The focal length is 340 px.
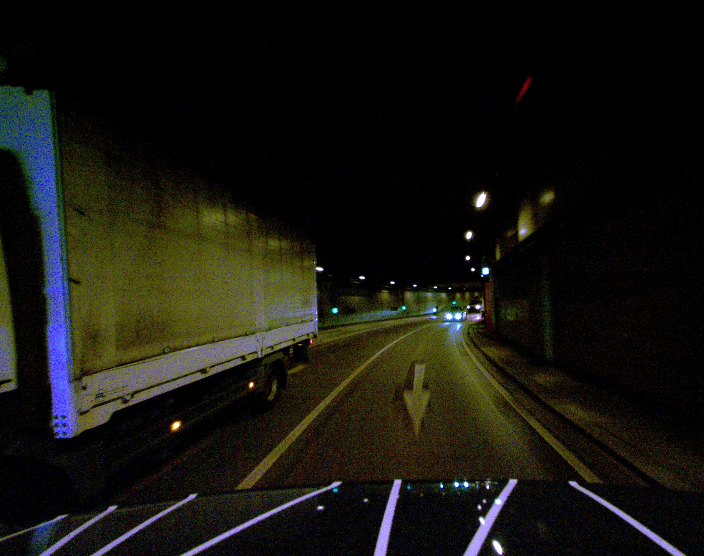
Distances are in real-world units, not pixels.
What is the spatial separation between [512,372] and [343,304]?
24906 mm

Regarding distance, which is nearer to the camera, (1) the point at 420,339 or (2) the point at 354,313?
(1) the point at 420,339

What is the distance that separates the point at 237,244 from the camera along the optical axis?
4.37 m

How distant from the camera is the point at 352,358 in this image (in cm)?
1129

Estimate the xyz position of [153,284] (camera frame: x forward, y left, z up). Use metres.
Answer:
(3.02, 1.56, -0.07)

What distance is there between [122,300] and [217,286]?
4.00 ft

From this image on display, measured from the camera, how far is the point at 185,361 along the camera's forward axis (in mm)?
3331

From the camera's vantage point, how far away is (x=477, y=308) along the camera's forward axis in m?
55.0

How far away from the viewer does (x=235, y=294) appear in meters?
4.26

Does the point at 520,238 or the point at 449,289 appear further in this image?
the point at 449,289

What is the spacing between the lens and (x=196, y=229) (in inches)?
143

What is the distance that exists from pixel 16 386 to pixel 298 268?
439cm

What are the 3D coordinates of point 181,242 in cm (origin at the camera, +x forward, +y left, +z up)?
(340, 151, 31)

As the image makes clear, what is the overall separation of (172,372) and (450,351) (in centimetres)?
1036

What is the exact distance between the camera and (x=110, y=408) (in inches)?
100

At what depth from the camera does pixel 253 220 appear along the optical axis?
15.9 ft

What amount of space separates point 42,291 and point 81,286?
8.4 inches

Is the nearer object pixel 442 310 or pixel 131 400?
pixel 131 400

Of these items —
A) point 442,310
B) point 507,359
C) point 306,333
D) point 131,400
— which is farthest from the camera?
point 442,310

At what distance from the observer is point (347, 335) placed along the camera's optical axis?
65.7ft

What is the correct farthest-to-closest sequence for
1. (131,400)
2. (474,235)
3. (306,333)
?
(474,235)
(306,333)
(131,400)

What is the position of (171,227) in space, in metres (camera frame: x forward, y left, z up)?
(3.28, 1.53, 0.42)

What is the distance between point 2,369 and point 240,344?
2.28m
